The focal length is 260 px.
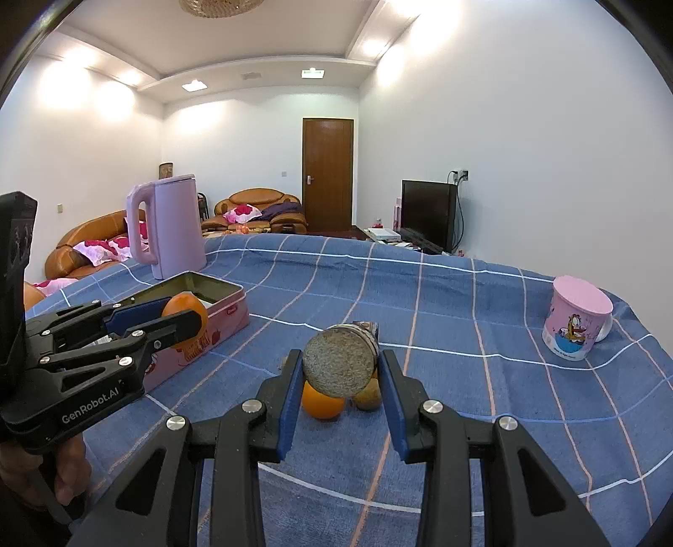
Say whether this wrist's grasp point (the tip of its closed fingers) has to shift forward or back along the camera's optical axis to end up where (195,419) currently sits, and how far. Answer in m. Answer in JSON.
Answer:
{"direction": "forward", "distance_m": 0.043}

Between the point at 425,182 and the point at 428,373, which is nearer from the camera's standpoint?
the point at 428,373

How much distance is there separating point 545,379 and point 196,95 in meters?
5.32

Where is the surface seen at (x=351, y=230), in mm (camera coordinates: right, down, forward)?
(221, -1051, 4547)

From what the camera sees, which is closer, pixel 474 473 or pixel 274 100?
pixel 474 473

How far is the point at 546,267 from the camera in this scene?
0.90m

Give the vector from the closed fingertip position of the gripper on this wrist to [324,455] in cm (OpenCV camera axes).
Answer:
(-1.2, 8.3, 2.9)

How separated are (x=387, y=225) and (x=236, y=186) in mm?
2663

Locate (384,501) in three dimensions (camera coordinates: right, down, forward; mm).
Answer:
(29, 135, 122)

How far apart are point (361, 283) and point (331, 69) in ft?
13.58

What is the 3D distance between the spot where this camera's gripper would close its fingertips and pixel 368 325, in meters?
0.14

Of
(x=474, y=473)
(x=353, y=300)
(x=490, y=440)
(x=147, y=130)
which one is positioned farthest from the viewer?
(x=147, y=130)

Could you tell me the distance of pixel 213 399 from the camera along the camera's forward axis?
198 millimetres

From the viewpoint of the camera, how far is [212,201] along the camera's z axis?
386.6 centimetres

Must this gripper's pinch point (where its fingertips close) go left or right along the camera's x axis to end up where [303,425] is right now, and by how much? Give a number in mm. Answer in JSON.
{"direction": "left", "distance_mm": 29}

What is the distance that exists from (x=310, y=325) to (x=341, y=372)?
0.708 ft

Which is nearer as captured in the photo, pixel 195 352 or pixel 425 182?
pixel 195 352

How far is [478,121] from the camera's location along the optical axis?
1173 millimetres

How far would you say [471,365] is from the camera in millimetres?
245

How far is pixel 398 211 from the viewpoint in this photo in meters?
2.32

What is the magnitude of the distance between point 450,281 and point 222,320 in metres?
0.33

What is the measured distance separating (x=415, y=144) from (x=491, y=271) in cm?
218.0

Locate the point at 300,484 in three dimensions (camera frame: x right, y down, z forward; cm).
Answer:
(-2.6, 12.9, 13.5)

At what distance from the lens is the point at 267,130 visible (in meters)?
3.62

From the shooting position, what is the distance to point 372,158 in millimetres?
3330

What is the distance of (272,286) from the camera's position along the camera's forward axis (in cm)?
43.2

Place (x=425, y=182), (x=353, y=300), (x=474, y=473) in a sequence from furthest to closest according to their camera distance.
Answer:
(x=425, y=182)
(x=353, y=300)
(x=474, y=473)
